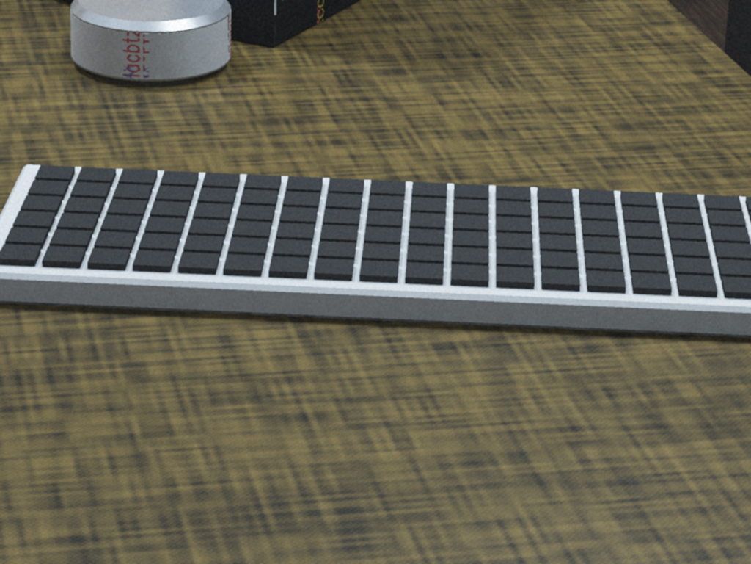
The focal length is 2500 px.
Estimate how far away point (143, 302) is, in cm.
104.1
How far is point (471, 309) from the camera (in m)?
1.036
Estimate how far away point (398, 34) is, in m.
1.402
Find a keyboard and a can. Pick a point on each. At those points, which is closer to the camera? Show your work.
Keyboard: pixel (378, 250), depth: about 106.7 cm
Can: pixel (150, 40), depth: about 129.3 cm
Compare the depths: 106.7 < 129.3
Answer: keyboard
